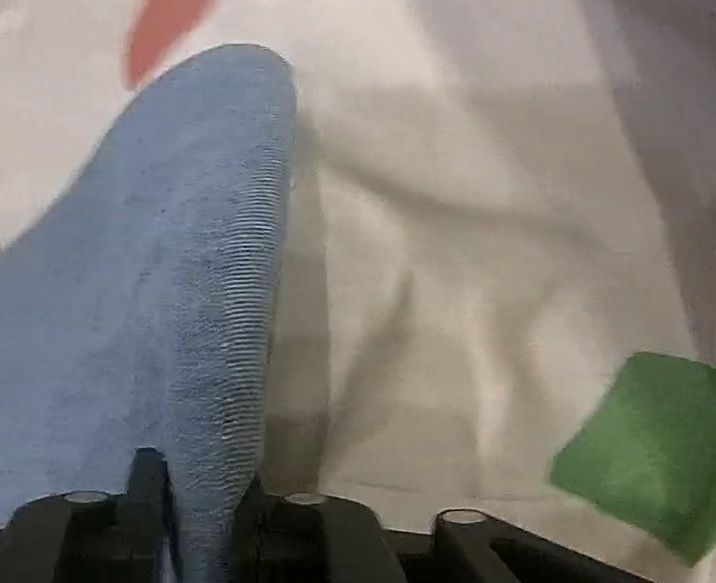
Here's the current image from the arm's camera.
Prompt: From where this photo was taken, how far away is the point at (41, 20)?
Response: 0.325 m

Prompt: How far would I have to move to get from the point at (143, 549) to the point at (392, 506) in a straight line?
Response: 0.100 m

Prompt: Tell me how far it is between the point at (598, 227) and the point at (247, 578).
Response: 0.115 m

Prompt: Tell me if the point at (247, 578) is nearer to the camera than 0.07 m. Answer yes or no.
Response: No

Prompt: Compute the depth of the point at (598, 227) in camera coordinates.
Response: 0.169 m

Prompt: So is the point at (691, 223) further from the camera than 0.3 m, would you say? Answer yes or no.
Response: No

